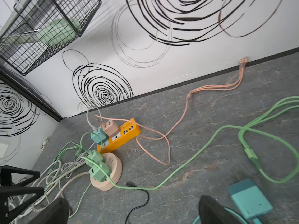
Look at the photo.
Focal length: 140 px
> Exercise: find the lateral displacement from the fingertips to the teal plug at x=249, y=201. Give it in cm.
right by 18.6
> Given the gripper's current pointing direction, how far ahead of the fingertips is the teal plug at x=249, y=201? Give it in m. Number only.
0.081
